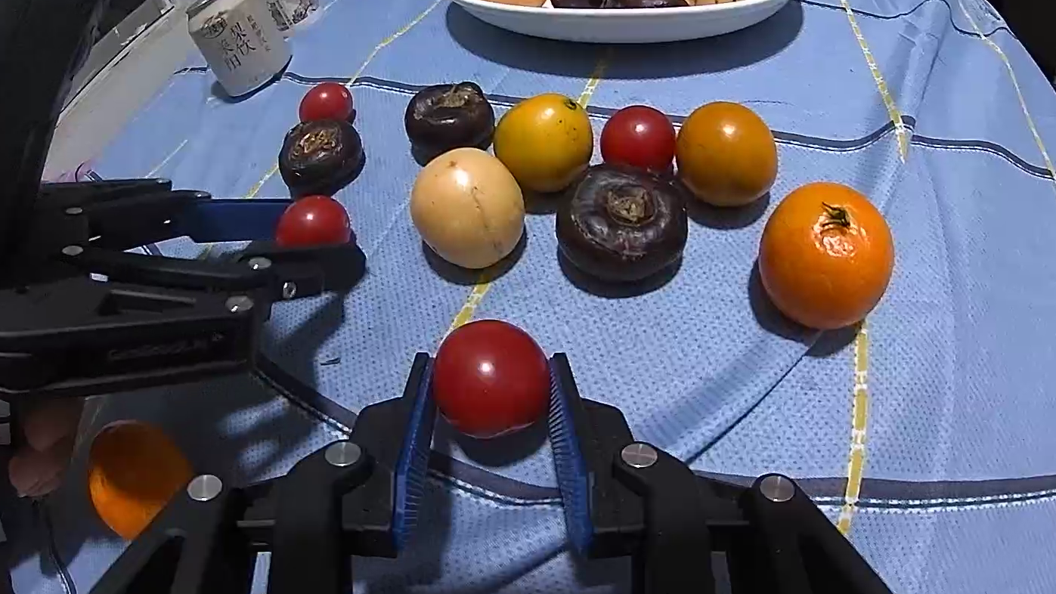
1. If the orange at x=827, y=244 were dragged vertically to the bottom of the photo, would the bottom-right quarter contain it?
yes
2. To slide the blue cloth at x=743, y=381 toward the centre of the photo, which side of it should I push, right or left?
right
3. If the arm picks up the dark fruit at x=621, y=224 and sets it down on the orange at x=827, y=244, is its sideways motion in the image rightward?
yes
4. Would pulling the blue cloth at x=743, y=381 to the left bring it closer to the centre of the photo?
yes
